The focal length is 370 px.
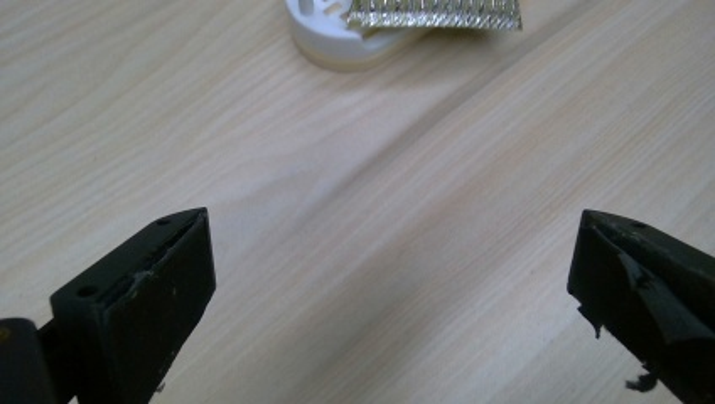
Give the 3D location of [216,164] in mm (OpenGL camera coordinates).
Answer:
(-73, 20, -190)

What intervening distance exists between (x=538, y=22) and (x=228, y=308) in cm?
23.6

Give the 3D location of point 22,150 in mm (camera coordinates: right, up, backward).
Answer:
(-176, 27, -191)

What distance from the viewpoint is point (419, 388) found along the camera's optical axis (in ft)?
0.52

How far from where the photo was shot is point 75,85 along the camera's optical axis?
20.3 cm

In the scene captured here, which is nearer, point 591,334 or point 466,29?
point 591,334

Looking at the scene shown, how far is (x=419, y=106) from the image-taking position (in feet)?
0.66

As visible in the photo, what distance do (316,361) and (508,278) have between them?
9.7 cm

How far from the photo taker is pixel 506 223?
7.14 inches

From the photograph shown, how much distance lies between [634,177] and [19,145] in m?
0.32

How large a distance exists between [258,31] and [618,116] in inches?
8.24

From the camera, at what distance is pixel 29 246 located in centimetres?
17.6

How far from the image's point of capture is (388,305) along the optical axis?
169mm

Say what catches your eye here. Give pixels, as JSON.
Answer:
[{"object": "sponge", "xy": [434, 15]}]

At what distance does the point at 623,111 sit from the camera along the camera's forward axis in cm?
20.0

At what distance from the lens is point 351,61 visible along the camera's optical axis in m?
0.20

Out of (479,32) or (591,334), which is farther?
(479,32)
